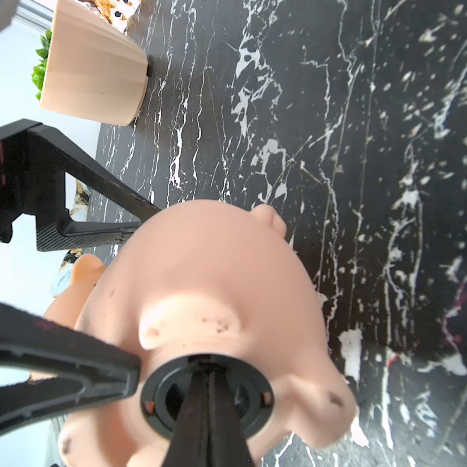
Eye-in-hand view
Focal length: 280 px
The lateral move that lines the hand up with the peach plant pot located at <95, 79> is 14.8 cm to the left.
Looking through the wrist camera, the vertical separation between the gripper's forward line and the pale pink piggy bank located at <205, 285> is 3.9 cm up.
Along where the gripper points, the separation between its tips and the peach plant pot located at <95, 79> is 32.0 cm.
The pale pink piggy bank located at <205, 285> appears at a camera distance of 7.8 cm.
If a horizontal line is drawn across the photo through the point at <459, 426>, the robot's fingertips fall above it.
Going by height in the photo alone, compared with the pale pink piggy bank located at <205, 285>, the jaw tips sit lower.
